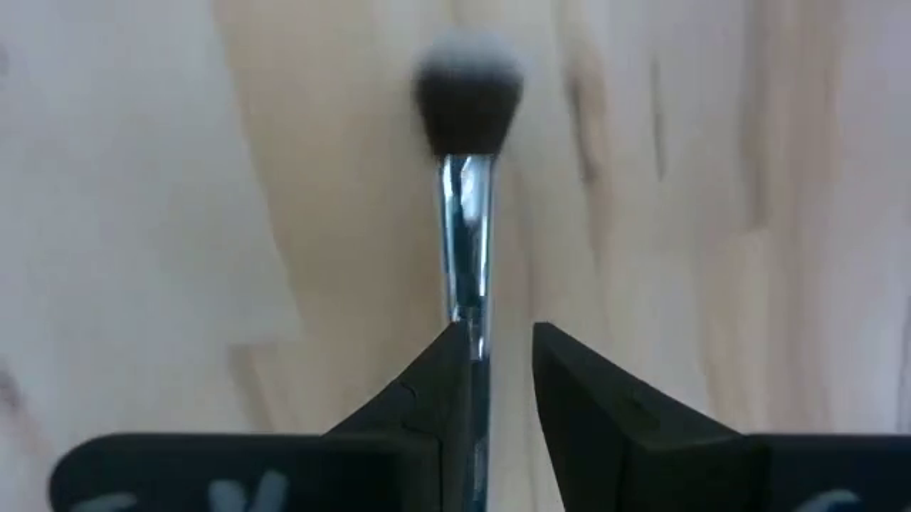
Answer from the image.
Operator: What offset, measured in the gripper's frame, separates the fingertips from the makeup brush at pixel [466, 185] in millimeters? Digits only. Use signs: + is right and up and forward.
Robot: -8, +33, +15
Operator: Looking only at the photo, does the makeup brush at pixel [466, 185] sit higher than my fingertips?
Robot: yes
